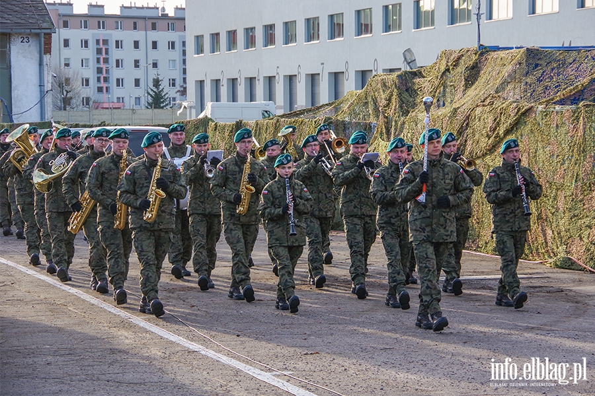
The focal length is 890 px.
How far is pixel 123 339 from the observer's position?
8.69 metres

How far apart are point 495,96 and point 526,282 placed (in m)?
4.73

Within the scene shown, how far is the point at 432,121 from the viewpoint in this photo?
16.4 m

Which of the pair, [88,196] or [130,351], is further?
[88,196]

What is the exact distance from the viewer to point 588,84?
15.4 meters

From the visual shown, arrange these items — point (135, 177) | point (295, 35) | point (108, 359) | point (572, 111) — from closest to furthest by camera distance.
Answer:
point (108, 359) < point (135, 177) < point (572, 111) < point (295, 35)

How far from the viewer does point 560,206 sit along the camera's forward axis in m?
13.4

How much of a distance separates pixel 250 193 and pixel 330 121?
828cm

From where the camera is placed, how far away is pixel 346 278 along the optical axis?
12.6m

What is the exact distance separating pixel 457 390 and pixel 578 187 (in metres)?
7.09

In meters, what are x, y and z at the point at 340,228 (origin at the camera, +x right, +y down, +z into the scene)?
(0.92, 0.66, 19.25)

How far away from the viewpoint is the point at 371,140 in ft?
61.6

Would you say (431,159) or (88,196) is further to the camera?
(88,196)

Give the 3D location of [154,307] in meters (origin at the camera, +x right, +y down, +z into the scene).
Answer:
(-1.55, 1.18, 9.62)

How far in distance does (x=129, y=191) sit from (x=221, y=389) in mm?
3792

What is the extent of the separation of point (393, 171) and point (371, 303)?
5.27 feet

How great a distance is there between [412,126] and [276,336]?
28.9 ft

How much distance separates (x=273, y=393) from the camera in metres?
6.86

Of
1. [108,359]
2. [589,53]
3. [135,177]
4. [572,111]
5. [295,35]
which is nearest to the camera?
[108,359]

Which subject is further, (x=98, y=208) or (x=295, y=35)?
(x=295, y=35)

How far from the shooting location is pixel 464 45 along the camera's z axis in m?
41.6

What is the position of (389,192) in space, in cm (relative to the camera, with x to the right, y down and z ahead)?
(102, -6, 994)

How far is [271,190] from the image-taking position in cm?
1022
